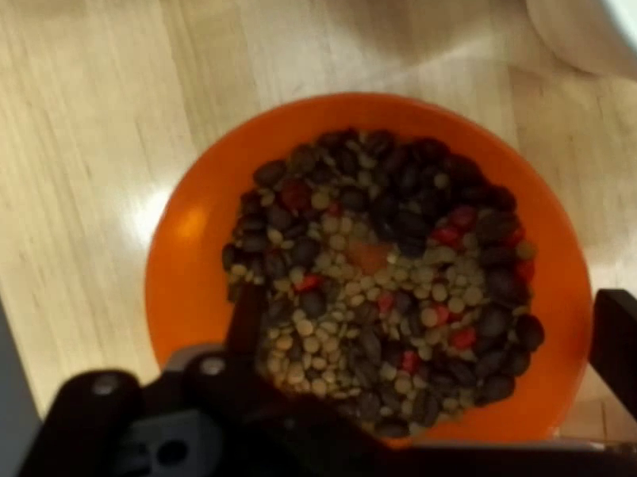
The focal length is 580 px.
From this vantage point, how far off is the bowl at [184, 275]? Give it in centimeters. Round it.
The depth is 18 cm.
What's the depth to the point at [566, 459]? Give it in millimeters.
91 mm from the camera.
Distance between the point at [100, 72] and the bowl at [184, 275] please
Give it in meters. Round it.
~0.08 m
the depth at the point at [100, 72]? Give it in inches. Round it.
8 in from the camera.
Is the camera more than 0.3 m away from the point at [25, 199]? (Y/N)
N.
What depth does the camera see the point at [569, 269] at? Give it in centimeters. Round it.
Maybe 16 cm.
